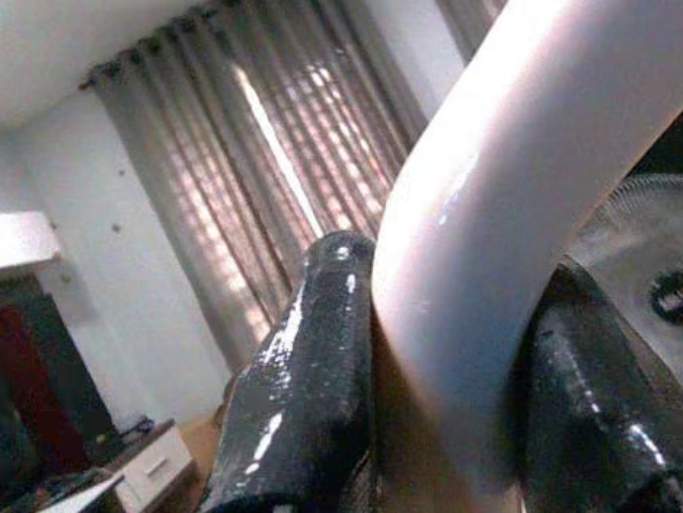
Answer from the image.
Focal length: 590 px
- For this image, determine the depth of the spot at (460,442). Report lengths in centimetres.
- Around 7.2 centimetres
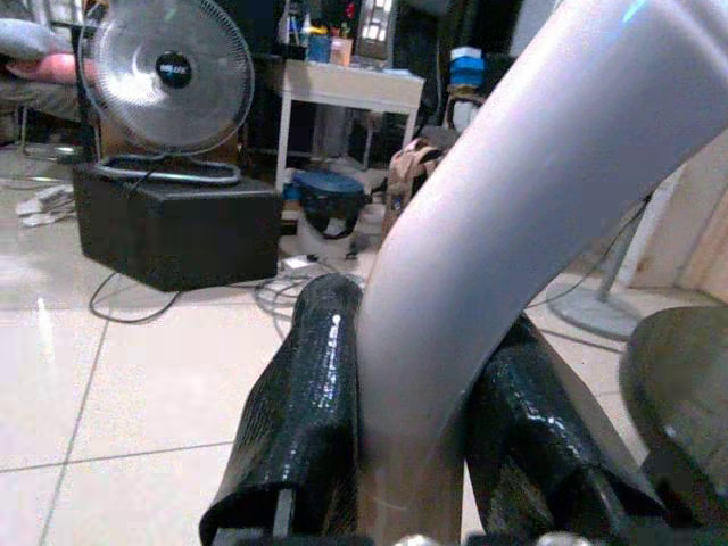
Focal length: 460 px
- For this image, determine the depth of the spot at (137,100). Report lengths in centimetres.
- Around 117.0 centimetres
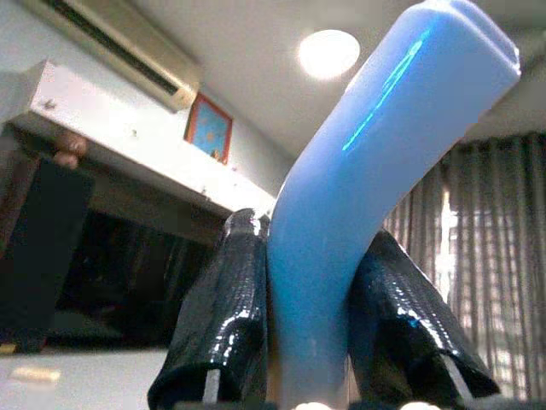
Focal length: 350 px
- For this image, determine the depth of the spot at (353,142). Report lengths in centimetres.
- Around 6.3 centimetres
